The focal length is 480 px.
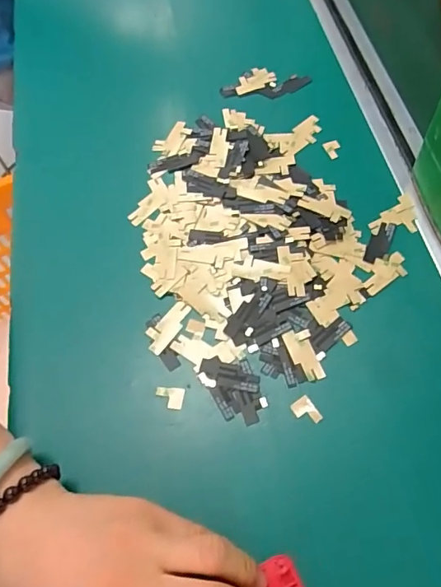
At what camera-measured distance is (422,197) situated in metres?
0.36

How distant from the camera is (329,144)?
0.39m

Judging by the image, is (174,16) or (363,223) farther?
(174,16)

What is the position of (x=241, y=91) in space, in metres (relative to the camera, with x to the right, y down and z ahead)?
(0.021, -0.185, 0.430)

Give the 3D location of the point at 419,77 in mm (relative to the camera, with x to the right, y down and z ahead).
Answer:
(204, -222, 463)

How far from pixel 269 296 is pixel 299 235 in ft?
0.18

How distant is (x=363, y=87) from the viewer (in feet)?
1.37

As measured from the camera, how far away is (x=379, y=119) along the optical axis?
39.6 cm

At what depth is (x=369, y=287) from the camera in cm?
33.6

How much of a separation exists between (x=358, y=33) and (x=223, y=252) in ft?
0.91

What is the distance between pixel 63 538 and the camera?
9.57 inches

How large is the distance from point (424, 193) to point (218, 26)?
0.44 meters

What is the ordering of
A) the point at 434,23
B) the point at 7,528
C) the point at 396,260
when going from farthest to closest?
the point at 434,23 → the point at 396,260 → the point at 7,528

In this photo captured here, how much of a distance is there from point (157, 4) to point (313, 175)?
42.6cm

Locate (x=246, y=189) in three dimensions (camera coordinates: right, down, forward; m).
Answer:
(0.022, -0.084, 0.378)

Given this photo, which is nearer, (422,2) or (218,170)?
(218,170)

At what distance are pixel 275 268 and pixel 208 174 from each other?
0.338 ft

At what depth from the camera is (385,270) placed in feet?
1.11

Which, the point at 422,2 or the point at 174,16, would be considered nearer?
the point at 422,2

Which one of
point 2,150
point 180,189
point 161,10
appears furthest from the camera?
point 2,150

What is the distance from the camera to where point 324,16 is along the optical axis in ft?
1.53

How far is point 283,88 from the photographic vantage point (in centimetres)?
42.6

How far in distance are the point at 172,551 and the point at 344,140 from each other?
320mm
